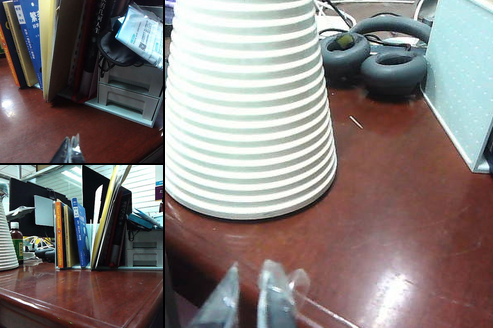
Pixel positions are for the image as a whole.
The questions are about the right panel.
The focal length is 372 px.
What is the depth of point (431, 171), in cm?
35.4
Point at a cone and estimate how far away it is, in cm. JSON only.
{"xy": [250, 75], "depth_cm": 26.1}
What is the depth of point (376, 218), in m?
0.301
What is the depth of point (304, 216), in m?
0.303
